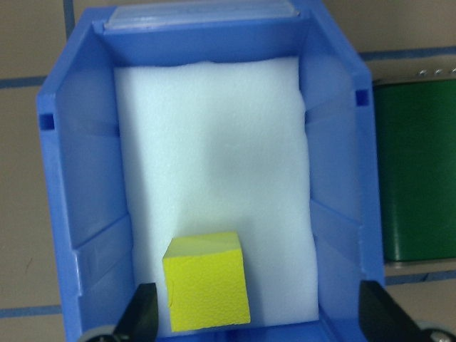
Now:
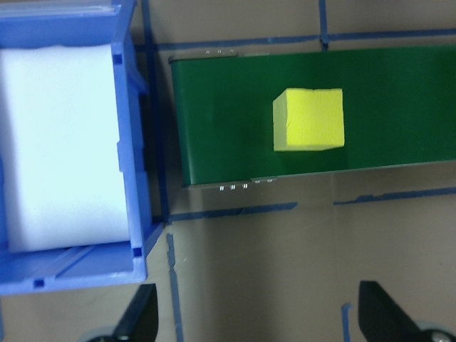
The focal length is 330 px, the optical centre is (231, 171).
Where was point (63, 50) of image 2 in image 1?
[212, 67]
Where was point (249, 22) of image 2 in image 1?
[447, 24]
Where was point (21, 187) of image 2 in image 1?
[154, 253]
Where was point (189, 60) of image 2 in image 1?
[404, 86]
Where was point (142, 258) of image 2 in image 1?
out of view
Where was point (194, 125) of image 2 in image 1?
[407, 177]
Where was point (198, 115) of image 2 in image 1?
[413, 163]
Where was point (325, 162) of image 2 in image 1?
out of view
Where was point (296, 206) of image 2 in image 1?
out of view
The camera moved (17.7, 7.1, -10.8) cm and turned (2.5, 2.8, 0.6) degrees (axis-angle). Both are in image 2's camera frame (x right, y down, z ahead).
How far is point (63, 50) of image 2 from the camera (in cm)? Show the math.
In image 1: (212, 67)
Lens distortion: small
With the camera's turn undone = (212, 67) rotated by (-2.5, -2.8, -0.6) degrees = (195, 83)
Parallax in x = 195 - 63 = 132 px
Pixels from centre = 195 - 231 = -36 px
Depth = (focal length * move right - pixels from centre * move ahead) / parallax = (330 * 17.7 - (-36) * (-10.8)) / 132 = (5841 - 388.8) / 132 = 5452.2 / 132 = 41.3 cm
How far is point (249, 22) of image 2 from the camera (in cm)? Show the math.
In image 1: (447, 24)
Lens distortion: small
With the camera's turn undone = (447, 24) rotated by (-2.5, -2.8, -0.6) degrees = (420, 43)
Parallax in x = 420 - 249 = 171 px
Pixels from centre = 420 - 231 = 189 px
Depth = (focal length * move right - pixels from centre * move ahead) / parallax = (330 * 17.7 - 189 * (-10.8)) / 171 = (5841 - (-2041.2)) / 171 = 7882.2 / 171 = 46.1 cm
